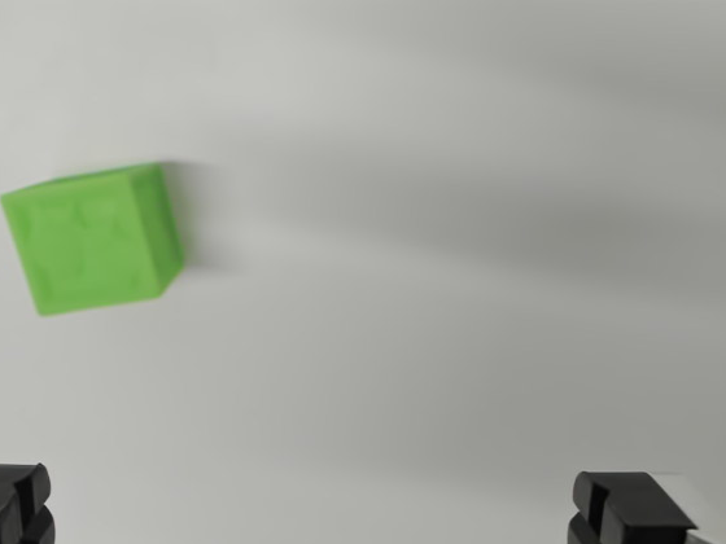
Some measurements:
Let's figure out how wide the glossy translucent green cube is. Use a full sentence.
The glossy translucent green cube is approximately 7.1 centimeters in width.
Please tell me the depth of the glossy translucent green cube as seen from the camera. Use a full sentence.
The distance from the camera to the glossy translucent green cube is 28.1 centimeters.
